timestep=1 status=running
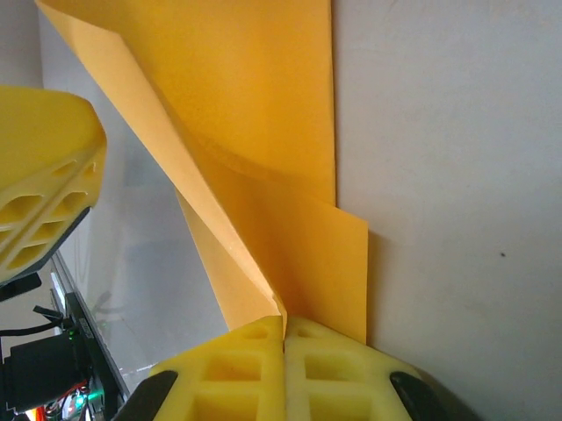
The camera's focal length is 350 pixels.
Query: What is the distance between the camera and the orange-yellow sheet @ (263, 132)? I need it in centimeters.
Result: Its depth is about 9.5 cm.
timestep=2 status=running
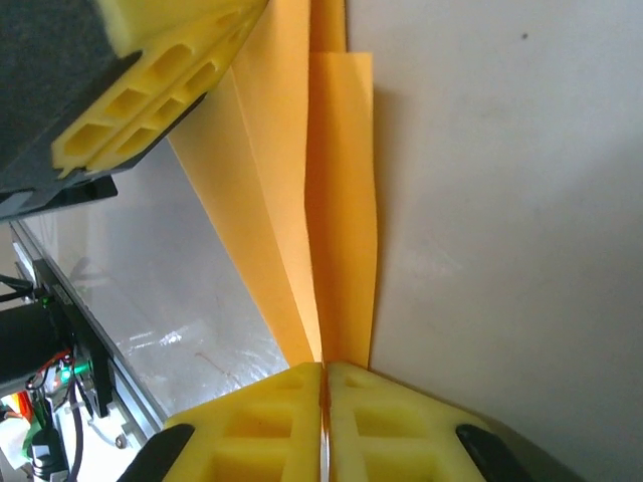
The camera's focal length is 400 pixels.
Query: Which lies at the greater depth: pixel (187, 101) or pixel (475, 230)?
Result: Probably pixel (187, 101).
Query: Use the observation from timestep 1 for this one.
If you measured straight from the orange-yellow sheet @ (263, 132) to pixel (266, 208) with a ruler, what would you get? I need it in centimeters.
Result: Just about 2.1 cm.
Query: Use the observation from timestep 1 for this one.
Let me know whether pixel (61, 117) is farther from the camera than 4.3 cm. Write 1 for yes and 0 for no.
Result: 1
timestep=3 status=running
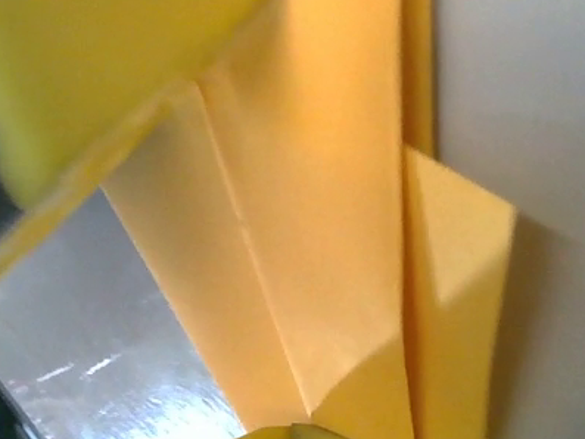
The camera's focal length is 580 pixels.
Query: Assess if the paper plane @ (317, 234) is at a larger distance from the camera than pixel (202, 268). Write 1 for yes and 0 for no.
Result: 0
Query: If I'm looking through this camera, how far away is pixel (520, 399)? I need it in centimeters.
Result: That's 6.4 cm.
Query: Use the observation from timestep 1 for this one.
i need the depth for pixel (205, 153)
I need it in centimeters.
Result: Roughly 10.7 cm from the viewpoint.
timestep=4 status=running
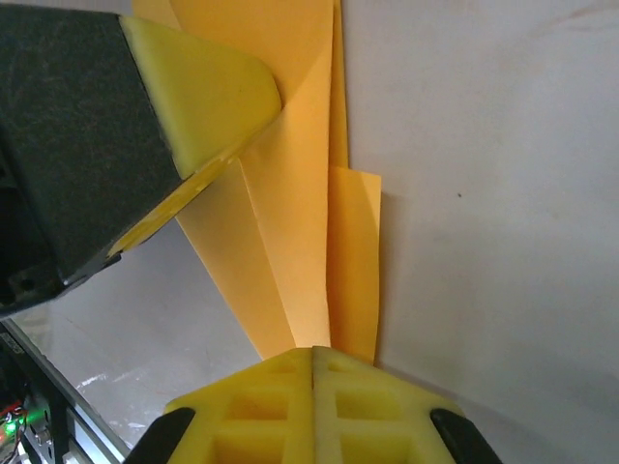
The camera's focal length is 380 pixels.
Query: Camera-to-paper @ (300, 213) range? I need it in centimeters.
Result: Somewhere near 11.0 cm.
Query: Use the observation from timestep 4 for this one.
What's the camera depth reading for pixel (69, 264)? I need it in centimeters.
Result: Roughly 8.1 cm.
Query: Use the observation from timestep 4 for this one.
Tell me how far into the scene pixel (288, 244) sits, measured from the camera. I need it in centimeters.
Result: 11.5 cm, roughly.
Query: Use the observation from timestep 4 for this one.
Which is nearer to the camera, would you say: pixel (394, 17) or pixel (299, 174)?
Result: Pixel (394, 17), it seems.
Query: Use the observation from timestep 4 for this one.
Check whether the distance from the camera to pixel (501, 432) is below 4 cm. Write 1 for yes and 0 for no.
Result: 0
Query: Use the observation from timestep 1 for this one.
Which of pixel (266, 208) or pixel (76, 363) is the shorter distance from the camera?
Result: I'd say pixel (266, 208).
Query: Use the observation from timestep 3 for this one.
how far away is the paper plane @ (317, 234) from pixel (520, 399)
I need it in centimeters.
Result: Around 3.2 cm, point to point.
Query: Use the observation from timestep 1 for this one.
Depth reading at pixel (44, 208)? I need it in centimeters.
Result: The depth is 9.7 cm.
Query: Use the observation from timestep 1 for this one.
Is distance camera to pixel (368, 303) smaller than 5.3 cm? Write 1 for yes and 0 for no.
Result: 0
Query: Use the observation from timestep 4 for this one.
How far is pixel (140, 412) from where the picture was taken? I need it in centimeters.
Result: Looks like 20.6 cm.
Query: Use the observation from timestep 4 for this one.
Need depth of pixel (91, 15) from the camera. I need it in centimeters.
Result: That's 7.6 cm.
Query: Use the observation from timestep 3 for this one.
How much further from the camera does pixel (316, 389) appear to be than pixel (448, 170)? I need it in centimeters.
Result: My estimate is 2.8 cm.
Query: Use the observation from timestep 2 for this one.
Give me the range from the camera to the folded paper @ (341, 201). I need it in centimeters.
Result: Estimated at 8.0 cm.
